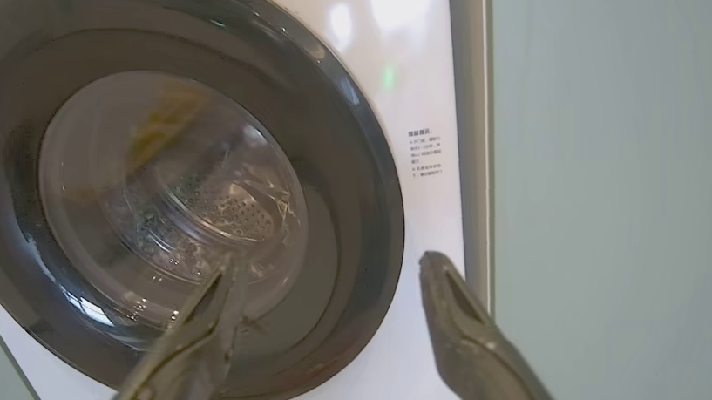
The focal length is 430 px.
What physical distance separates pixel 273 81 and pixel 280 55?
26 mm

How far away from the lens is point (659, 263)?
0.509 metres

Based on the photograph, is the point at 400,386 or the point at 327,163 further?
the point at 400,386

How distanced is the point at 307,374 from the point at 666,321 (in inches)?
17.30

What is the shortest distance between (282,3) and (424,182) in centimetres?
21.9

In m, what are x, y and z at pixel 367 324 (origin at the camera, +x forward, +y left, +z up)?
(0.464, -0.011, -0.133)

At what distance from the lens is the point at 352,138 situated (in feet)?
1.292

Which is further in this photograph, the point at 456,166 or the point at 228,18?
the point at 456,166

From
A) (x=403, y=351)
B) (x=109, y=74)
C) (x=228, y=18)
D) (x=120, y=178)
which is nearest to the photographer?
(x=228, y=18)

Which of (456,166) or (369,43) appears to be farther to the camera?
(456,166)

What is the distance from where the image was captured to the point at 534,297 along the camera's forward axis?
0.523 meters

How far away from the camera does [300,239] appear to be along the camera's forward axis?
46.8 centimetres

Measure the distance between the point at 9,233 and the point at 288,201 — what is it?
1.037 feet

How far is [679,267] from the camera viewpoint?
0.511 metres

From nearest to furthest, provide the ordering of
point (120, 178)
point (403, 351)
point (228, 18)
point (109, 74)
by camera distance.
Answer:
point (228, 18) < point (109, 74) < point (120, 178) < point (403, 351)

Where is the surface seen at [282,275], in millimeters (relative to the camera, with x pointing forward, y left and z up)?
(488, 84, -86)

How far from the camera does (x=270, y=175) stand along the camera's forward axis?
0.458 m

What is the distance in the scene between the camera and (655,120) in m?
0.445

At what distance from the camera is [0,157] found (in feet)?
1.377

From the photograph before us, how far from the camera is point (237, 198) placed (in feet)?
1.570

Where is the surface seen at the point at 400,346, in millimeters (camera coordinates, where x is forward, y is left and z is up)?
(530, -53, -178)

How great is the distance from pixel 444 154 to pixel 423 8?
13.9 cm

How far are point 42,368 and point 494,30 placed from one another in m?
0.700
